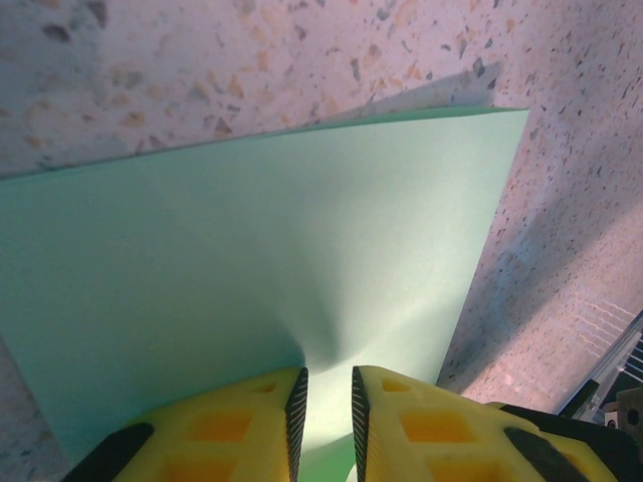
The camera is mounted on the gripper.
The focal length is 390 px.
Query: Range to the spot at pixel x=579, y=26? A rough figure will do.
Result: Estimated at 10cm.
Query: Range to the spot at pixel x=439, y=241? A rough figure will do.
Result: Estimated at 10cm.
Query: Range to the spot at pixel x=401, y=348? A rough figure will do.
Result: Estimated at 12cm.
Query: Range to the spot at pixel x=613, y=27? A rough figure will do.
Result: Estimated at 11cm.
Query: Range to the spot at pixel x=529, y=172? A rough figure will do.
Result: Estimated at 12cm.
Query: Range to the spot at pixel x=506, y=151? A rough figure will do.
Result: Estimated at 10cm.
